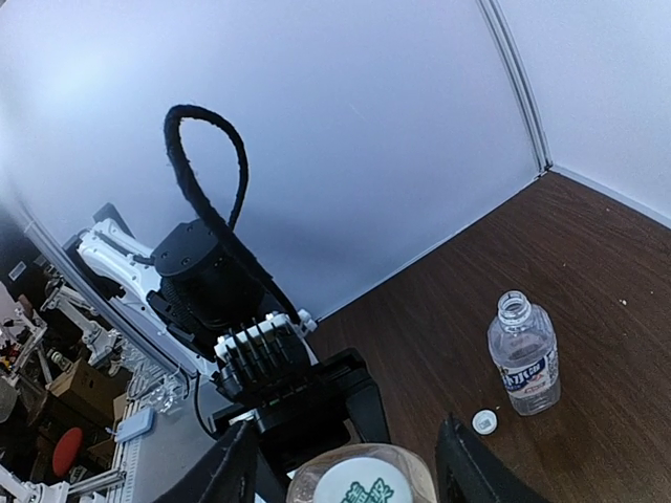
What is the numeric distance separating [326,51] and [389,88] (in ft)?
0.441

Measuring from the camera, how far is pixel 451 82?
62.6cm

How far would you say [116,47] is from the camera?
1.495ft

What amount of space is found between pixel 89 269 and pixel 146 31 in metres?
0.401

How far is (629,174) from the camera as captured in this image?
0.485 meters

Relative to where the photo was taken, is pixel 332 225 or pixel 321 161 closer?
pixel 321 161

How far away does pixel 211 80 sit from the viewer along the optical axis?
1.733 feet

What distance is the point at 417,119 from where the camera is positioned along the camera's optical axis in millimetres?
645

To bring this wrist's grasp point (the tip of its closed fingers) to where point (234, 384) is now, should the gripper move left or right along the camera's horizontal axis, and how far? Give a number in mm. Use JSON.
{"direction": "left", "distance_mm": 47}

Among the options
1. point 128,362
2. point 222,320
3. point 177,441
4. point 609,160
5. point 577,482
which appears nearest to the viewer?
point 222,320

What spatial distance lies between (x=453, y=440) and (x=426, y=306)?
0.544 metres

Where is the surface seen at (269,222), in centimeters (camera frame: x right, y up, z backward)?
(-13.4, 5.0, -66.2)

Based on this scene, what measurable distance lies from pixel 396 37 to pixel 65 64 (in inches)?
23.82

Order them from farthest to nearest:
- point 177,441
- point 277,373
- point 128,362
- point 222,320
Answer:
point 128,362, point 177,441, point 222,320, point 277,373

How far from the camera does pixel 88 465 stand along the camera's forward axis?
1444 millimetres

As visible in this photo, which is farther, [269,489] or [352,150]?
[352,150]

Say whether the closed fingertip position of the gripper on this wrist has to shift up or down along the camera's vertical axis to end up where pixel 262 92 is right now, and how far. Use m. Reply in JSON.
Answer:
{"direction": "up", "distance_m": 0.322}

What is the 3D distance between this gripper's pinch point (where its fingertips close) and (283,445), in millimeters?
110

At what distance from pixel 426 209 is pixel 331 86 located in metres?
0.317

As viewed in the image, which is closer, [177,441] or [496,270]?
[496,270]

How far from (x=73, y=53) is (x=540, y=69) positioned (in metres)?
0.874

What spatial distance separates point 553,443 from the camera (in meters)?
0.321

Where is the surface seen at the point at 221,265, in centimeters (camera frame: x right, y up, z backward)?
(-7.4, -1.0, -21.2)

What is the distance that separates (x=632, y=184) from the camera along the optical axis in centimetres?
48.9

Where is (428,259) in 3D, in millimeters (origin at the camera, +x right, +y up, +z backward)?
(175, -20, -698)

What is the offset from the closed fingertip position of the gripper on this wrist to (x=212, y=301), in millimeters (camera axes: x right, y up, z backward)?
(-84, 21, -125)

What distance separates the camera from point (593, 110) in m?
0.494
